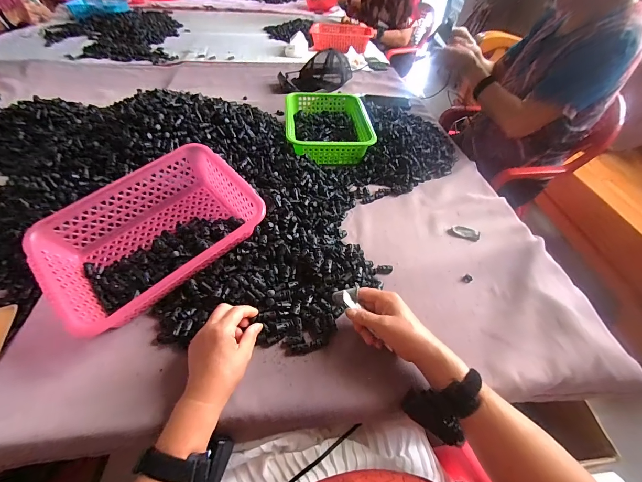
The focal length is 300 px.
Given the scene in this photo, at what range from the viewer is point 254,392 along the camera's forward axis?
1.297ft

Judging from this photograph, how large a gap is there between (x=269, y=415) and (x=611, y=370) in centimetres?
50.8

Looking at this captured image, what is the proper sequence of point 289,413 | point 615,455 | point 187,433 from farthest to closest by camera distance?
point 615,455
point 289,413
point 187,433

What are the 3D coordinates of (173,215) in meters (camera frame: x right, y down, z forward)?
(-0.274, -0.047, 0.557)

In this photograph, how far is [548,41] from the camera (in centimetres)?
89.8

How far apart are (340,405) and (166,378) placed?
0.24 metres

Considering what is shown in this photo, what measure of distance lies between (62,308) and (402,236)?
57.1 centimetres

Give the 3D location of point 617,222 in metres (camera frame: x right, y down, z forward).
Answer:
(1.076, -0.066, 1.087)

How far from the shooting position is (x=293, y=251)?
1.739ft

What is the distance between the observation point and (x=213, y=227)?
1.689 feet

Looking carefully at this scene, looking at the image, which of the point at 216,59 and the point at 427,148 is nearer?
the point at 427,148

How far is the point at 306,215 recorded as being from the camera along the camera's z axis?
59.6 centimetres

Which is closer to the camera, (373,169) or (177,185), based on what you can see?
(177,185)

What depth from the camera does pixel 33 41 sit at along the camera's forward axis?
4.637 ft

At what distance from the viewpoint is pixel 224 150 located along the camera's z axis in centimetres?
66.8

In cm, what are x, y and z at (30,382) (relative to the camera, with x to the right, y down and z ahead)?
(-38.2, 18.6, 39.4)

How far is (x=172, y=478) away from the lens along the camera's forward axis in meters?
0.30

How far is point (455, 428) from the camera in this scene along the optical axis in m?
0.36

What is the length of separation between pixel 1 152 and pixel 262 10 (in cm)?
213.3

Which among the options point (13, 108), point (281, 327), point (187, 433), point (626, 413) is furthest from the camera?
point (626, 413)

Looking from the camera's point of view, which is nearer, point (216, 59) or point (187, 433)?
point (187, 433)

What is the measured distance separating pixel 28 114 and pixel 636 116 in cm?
267.8

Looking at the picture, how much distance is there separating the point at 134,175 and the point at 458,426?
602mm
